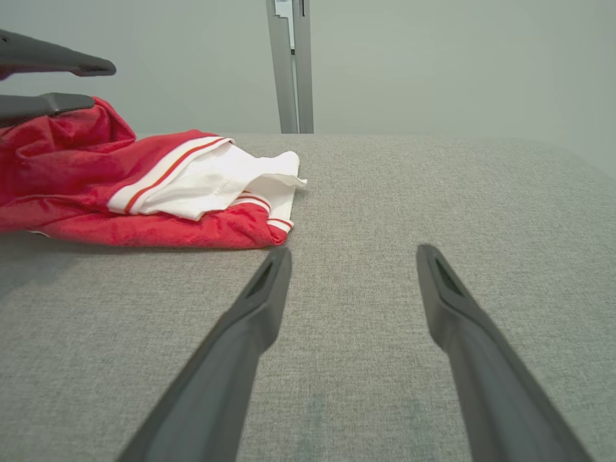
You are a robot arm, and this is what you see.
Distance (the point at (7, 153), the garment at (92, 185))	2 inches
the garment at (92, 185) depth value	9 inches
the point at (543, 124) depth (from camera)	25 inches
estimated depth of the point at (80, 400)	6 inches
